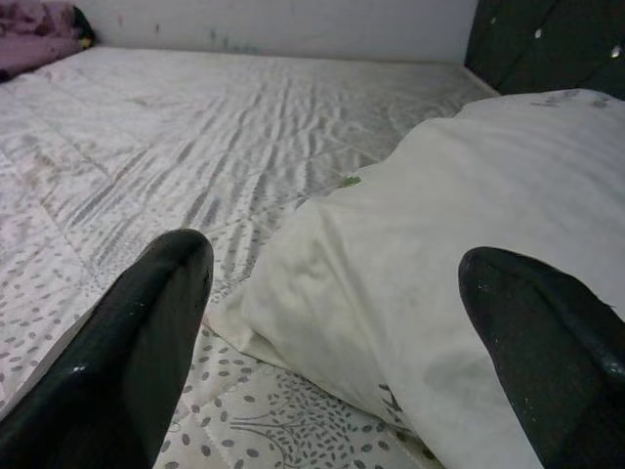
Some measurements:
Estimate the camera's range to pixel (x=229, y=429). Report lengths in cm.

29.3 cm

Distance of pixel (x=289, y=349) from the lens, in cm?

31.3 cm

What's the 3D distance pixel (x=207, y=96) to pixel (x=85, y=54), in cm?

59.3 cm

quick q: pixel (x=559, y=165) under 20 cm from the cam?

nope

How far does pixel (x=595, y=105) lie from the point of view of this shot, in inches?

17.3 in

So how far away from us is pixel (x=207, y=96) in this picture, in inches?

36.9 in

